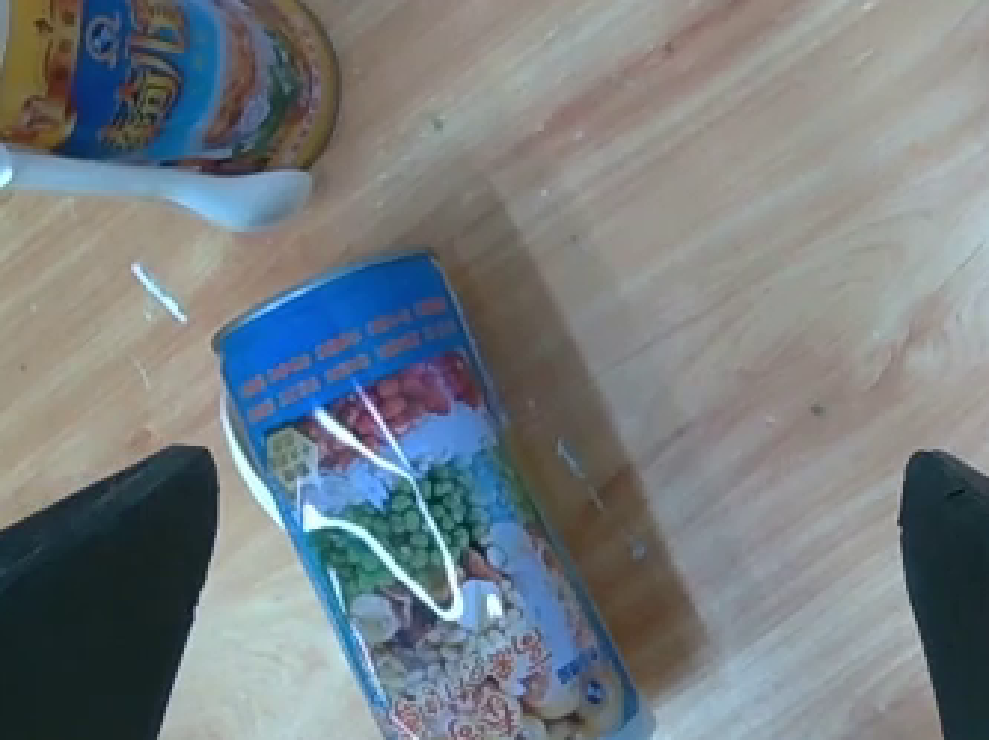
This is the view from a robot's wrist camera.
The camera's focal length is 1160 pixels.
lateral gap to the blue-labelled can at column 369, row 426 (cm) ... left 5.0
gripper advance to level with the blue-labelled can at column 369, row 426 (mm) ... 82
